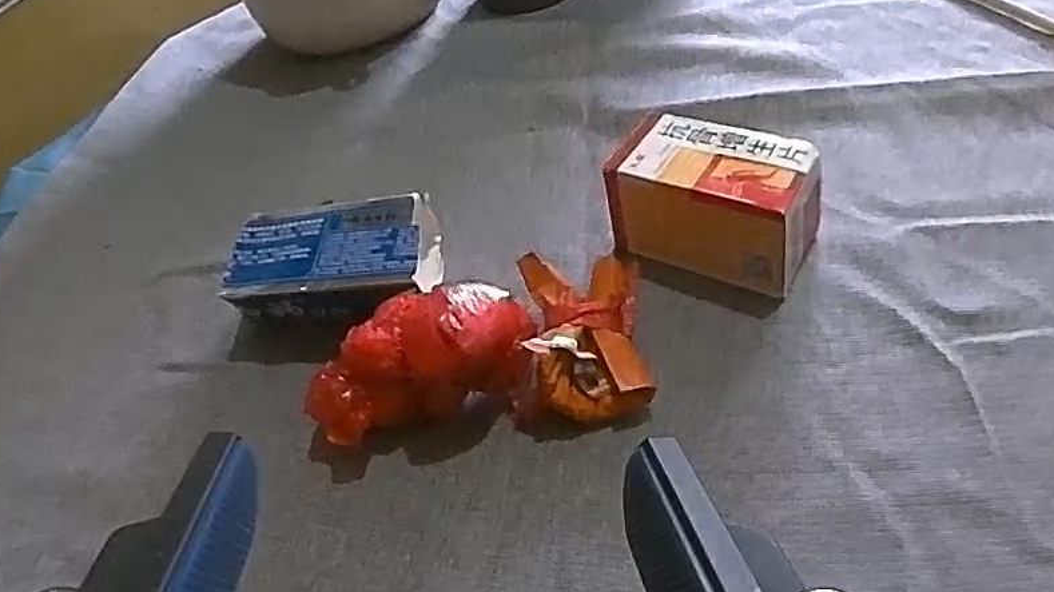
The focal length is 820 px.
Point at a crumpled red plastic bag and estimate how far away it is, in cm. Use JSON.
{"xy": [420, 361], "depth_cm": 28.8}
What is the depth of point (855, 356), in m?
0.286
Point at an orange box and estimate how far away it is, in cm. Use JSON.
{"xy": [714, 198], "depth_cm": 30.8}
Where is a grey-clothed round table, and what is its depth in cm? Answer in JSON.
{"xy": [1018, 361], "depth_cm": 25.7}
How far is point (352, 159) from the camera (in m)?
0.479
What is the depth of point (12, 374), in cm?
40.8
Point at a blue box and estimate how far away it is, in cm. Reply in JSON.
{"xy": [330, 261], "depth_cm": 35.2}
